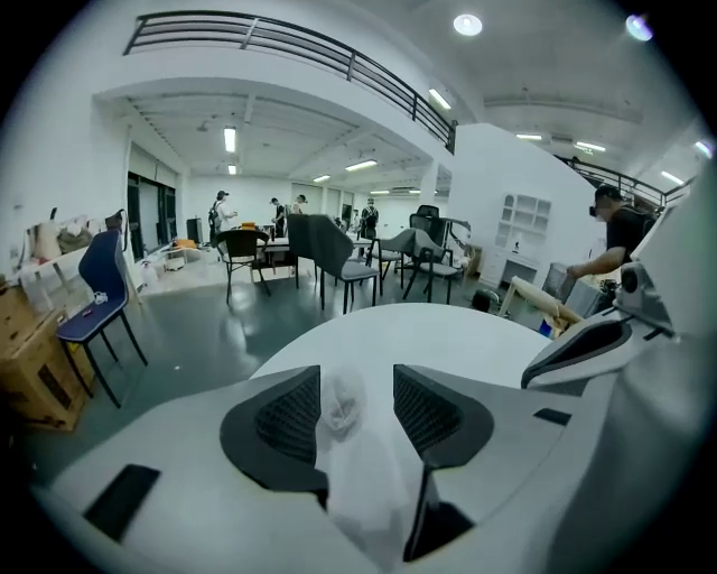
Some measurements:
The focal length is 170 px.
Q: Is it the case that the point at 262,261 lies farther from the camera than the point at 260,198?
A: No.
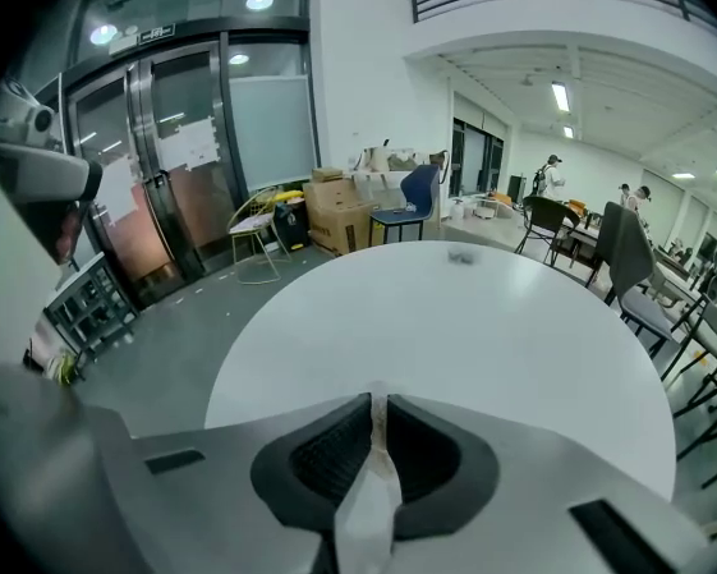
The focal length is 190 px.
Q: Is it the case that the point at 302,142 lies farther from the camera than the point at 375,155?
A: Yes.
